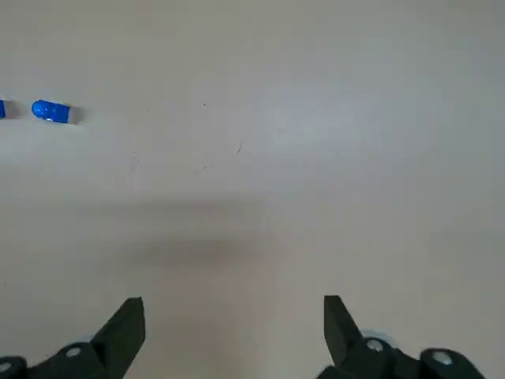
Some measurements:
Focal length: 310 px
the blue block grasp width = 3.1 centimeters.
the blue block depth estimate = 49.4 centimeters.
